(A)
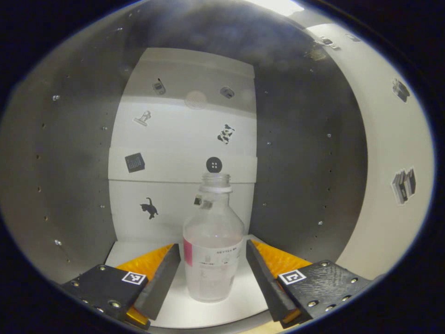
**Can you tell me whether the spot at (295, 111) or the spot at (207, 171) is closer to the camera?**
spot at (295, 111)

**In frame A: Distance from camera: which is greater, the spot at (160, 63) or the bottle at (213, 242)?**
spot at (160, 63)

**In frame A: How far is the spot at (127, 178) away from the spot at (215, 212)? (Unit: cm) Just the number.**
25.0

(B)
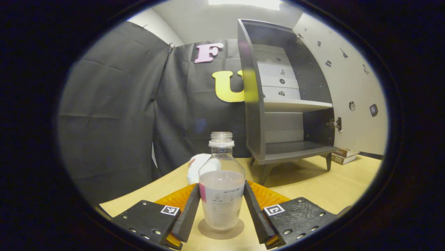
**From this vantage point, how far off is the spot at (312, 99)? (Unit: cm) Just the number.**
45.9

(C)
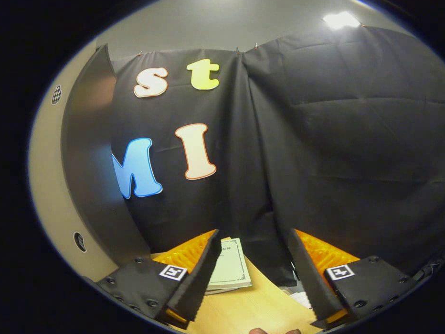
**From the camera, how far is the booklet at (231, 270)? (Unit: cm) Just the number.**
39.1

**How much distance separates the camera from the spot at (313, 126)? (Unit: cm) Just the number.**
52.5

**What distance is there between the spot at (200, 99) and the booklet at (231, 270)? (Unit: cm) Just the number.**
83.4

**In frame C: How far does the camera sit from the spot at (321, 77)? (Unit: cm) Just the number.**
43.2

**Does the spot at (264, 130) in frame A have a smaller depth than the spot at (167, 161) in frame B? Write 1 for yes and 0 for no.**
1

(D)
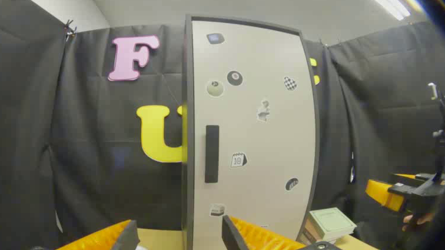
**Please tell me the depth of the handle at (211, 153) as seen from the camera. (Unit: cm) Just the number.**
42.6

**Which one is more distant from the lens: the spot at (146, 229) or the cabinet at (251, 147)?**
spot at (146, 229)

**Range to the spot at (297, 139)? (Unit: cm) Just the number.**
52.1

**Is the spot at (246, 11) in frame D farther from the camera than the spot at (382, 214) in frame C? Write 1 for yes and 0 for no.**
1

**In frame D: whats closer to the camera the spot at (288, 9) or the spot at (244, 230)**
spot at (244, 230)

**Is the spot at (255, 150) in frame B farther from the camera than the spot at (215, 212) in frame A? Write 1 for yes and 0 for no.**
1

